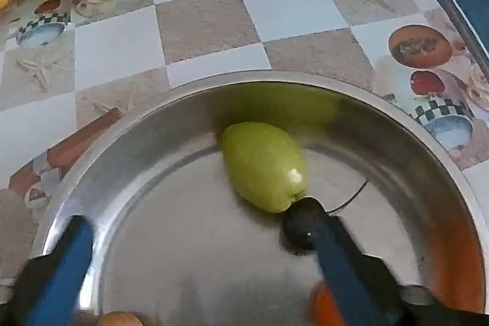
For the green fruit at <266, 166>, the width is 0.04 meters.
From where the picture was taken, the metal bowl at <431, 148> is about 0.17 meters away.
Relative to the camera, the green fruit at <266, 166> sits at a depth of 0.18 meters.
